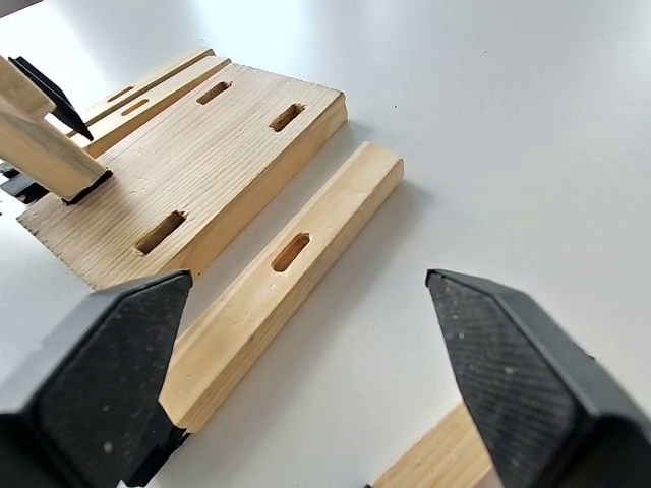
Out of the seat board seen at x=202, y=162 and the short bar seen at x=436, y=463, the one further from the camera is the seat board.
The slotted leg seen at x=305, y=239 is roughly 3.7 centimeters across.
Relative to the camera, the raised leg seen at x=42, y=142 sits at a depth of 19.6 centimeters.
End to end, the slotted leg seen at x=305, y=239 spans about 19.8 centimeters.
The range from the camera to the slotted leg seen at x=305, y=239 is 18.8 centimeters.
